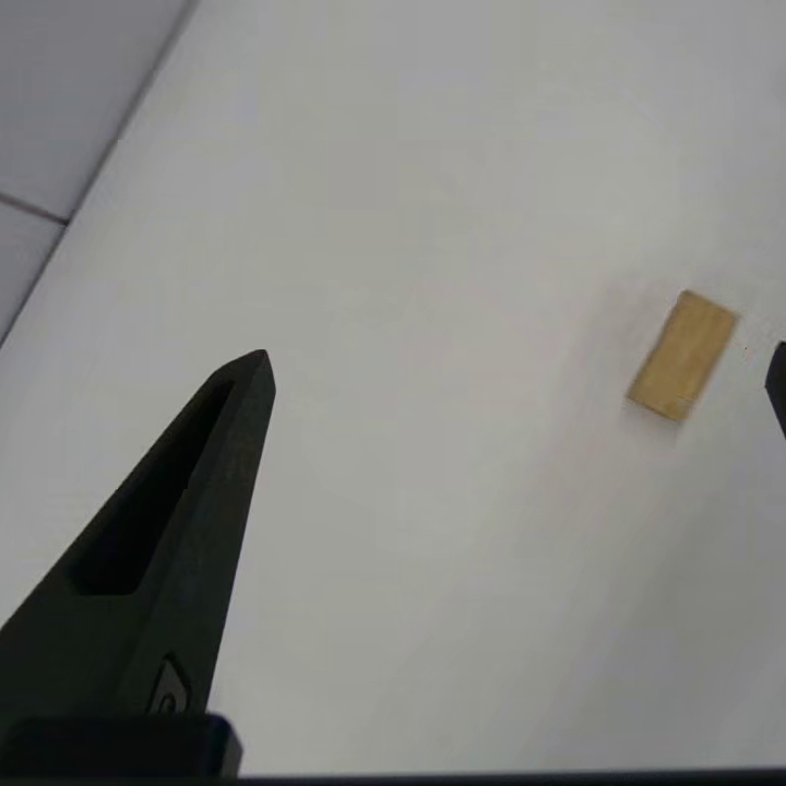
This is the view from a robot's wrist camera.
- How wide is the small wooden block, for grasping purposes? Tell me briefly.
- To grasp the small wooden block, the gripper must open about 2.9 cm.
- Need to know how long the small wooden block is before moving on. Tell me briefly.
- From one end to the other, the small wooden block is roughly 5.9 cm.
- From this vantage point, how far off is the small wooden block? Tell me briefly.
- The estimated depth of the small wooden block from the camera is 34.1 cm.
